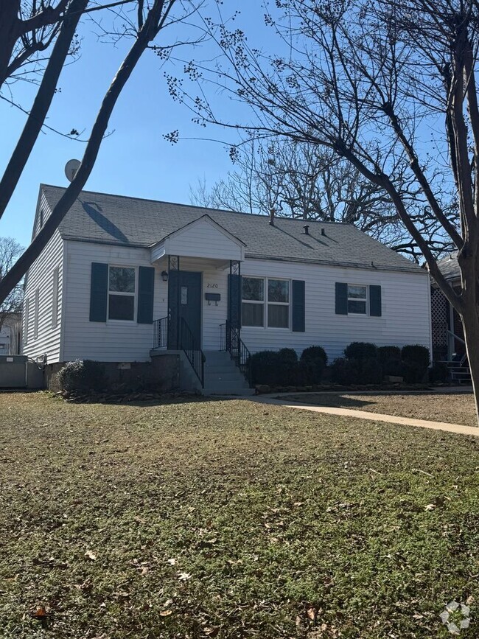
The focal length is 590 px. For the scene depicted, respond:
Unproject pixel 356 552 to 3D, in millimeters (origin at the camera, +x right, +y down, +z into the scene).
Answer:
(728, 1452, 3668)

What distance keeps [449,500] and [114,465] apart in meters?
3.02

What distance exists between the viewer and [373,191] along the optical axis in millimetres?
28500

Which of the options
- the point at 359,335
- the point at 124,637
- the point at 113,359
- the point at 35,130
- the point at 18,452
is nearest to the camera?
the point at 124,637

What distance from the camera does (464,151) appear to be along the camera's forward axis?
239 inches

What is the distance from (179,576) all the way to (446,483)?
2.58m

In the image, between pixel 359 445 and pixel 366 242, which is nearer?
pixel 359 445

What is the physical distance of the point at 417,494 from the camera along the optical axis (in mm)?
4609

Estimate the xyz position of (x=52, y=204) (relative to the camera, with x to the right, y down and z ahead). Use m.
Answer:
(-5.24, -3.22, 16.48)

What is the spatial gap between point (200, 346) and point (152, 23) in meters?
11.6

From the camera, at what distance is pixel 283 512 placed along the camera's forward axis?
4.26 metres

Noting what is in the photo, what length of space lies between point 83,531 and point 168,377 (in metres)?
10.1

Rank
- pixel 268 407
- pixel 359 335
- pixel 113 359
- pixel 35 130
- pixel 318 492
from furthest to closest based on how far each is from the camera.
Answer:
pixel 359 335, pixel 113 359, pixel 268 407, pixel 318 492, pixel 35 130

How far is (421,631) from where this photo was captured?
295cm

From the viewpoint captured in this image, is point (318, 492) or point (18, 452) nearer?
point (318, 492)

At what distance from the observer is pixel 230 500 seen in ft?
14.8

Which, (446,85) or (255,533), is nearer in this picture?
(255,533)

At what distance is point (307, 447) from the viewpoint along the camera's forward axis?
626cm

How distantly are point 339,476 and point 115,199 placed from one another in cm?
1470

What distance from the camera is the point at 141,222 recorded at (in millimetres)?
16922

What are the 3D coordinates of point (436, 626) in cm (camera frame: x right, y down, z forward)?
(100, 156, 299)

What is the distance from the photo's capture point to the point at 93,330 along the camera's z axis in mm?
14609

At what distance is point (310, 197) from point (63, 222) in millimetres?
17069
